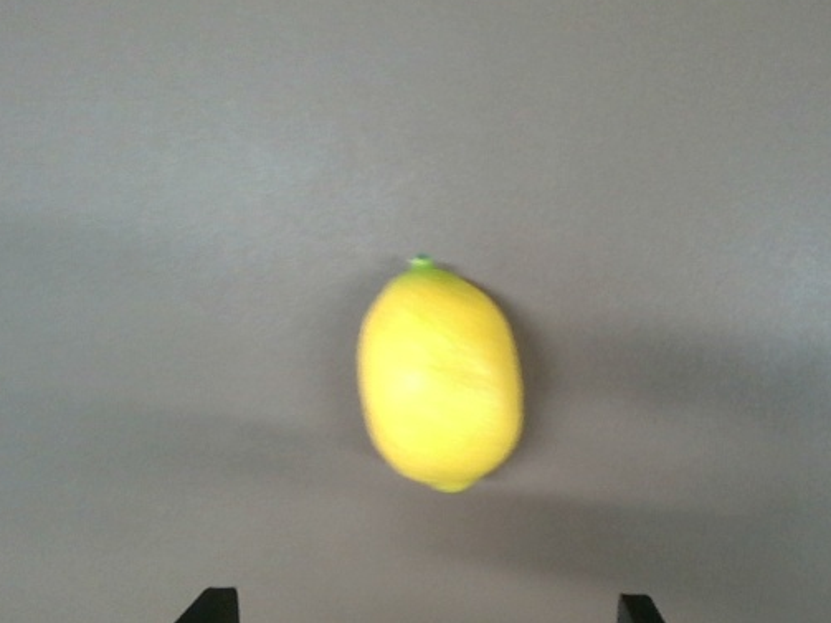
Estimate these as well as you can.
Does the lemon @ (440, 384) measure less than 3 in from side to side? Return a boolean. true
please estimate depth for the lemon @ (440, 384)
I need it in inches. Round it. approx. 9 in
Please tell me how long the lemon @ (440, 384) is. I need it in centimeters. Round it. approx. 10 cm
